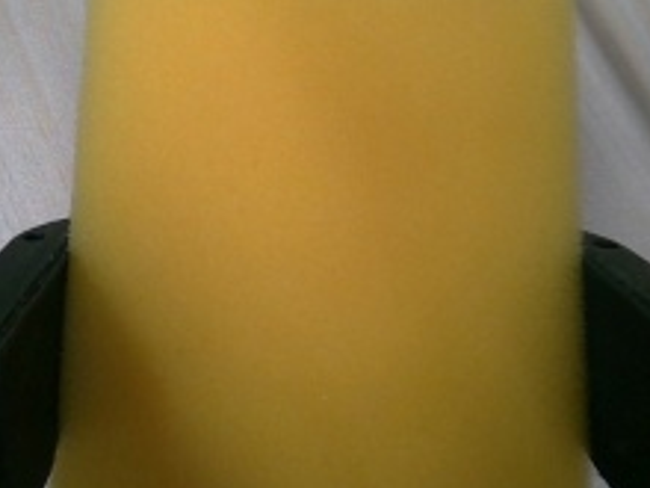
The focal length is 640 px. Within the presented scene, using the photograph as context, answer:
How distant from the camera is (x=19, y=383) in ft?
0.222

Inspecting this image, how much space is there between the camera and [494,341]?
3.37 inches

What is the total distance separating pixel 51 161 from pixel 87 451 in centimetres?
7.5

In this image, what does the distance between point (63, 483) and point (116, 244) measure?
3.2cm

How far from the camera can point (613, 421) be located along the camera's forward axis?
83 millimetres

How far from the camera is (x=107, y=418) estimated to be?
8.1 cm

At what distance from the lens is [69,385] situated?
8.1 cm

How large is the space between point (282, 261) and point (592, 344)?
41mm

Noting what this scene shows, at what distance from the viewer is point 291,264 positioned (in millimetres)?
83

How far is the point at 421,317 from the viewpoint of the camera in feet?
0.276

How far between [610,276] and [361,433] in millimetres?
36

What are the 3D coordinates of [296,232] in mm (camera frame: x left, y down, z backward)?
(4, -2, -83)

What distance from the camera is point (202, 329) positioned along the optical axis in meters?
0.081

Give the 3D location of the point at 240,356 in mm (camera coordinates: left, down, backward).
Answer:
(11, 14, -81)

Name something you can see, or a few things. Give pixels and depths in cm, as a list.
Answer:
- yellow sponge (326, 223): 8.3 cm
